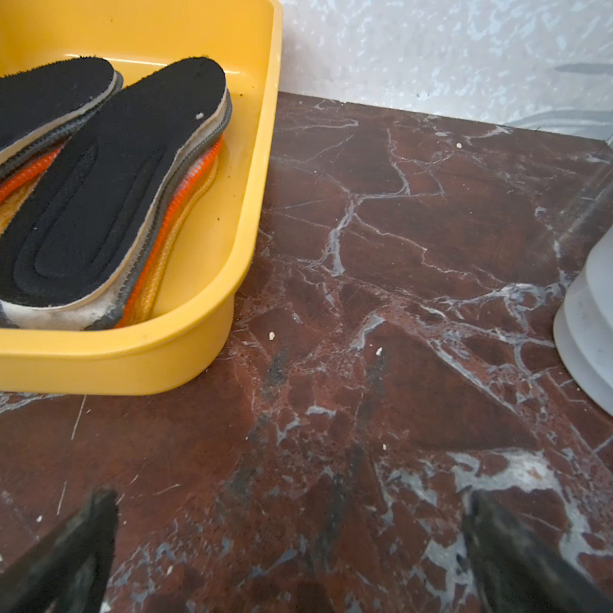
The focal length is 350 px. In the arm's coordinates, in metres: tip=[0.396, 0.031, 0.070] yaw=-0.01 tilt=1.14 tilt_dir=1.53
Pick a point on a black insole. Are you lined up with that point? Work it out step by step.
Black insole: at (71, 233)
Going straight down, the gripper lands at: (277, 536)
Error right in the image ≈ -0.110 m
Error up in the image ≈ 0.117 m
Image right, in the arm's axes = (cos(yaw), sin(yaw)) = (cos(-0.01), sin(-0.01)) = (1.000, -0.010)
Image up, in the arm's axes = (-sin(yaw), cos(yaw)) = (0.010, 1.000)
Move = error right · image right + error up · image up = -0.110 · (1.000, -0.010) + 0.117 · (0.010, 1.000) = (-0.109, 0.118) m
New position = tip + move = (0.396, 0.031) + (-0.109, 0.118) = (0.287, 0.149) m
Length of the move = √((-0.109)² + 0.118²) = 0.161 m
Lined up (within 0.02 m)? 0.161 ≥ 0.02, so no
